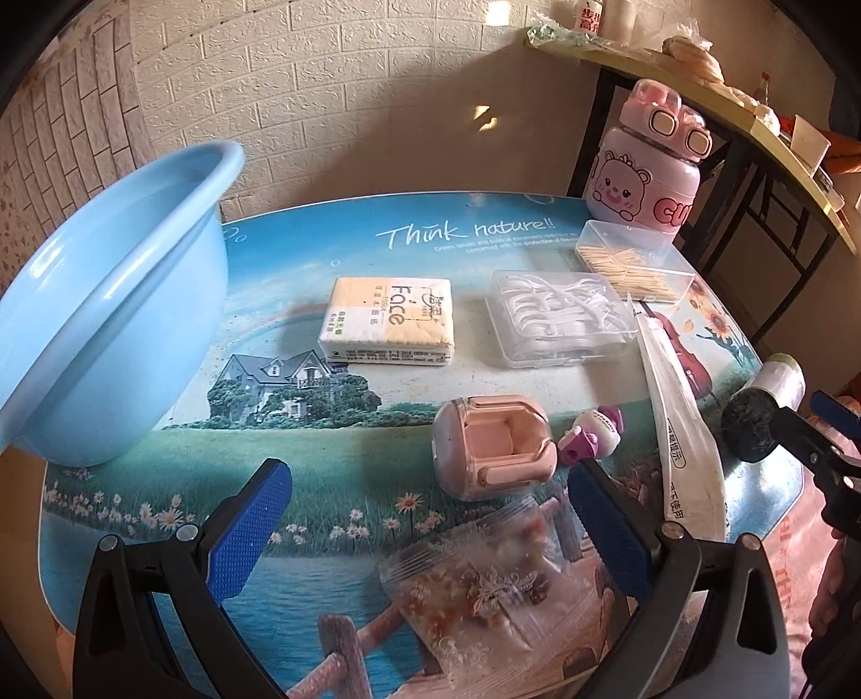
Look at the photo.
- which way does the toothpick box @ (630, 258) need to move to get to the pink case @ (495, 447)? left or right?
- left
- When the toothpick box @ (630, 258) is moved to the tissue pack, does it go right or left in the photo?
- left
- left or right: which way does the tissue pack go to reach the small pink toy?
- right
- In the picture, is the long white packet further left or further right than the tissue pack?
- right
